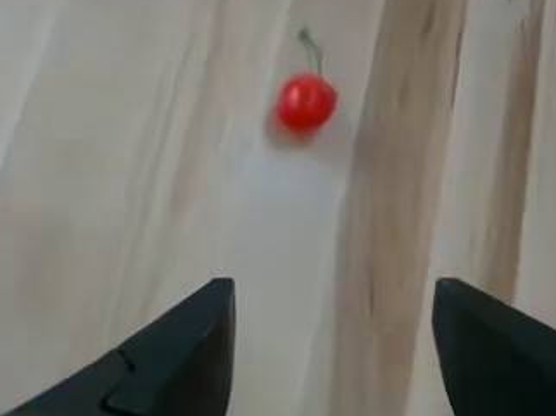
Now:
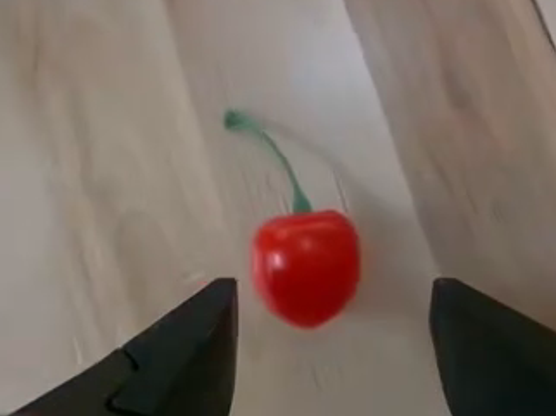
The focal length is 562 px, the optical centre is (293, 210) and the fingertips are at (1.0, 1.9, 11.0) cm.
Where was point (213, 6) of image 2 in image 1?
out of view
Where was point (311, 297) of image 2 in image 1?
[300, 116]
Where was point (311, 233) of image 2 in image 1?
[317, 88]
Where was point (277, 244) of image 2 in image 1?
[298, 85]
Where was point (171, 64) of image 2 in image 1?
out of view
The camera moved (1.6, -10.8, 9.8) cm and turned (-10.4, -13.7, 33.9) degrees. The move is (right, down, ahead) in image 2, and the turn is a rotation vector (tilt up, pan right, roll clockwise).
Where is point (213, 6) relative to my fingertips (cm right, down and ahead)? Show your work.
In image 1: out of view, so can't triangulate
Depth by eye ≈ 14.3 cm
Right of the camera = (x − centre x) × depth / focal length = (213 − 293) × 14.3 / 562 = -2.0 cm
Down from the camera = (y − centre y) × depth / focal length = (6 − 210) × 14.3 / 562 = -5.2 cm
Offset = (right, down, depth) − fingertips = (-2.0, -5.2, 14.3) − (1.0, 1.9, 11.0) = (-3.0, -7.1, 3.3) cm
Is that point where the fingertips would close? no
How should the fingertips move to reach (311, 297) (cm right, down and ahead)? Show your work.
In image 1: (300, 116)
Lens distortion: small
Without the rotation = (300, 116) rotated by (10.4, 13.7, -33.9) degrees = (344, -18)
Parallax in y = -18 − 297 = -315 px
Pixels from centre = -18 − 210 = -228 px
Depth = (focal length × move down − pixels from centre × move ahead) / parallax = (562 × (-10.8) − (-228) × 9.8) / (-315) = (-6069.6 − (-2234.4)) / (-315) = -3835.2 / (-315) = 12.2 cm
Right of the camera = (x − centre x) × depth / focal length = (311 − 293) × 12.2 / 562 = 0.4 cm
Down from the camera = (y − centre y) × depth / focal length = (297 − 210) × 12.2 / 562 = 1.9 cm
Offset = (right, down, depth) − fingertips = (0.4, 1.9, 12.2) − (1.0, 1.9, 11.0) = (-0.6, 0.0, 1.2) cm
Is that point where the fingertips would close? maybe
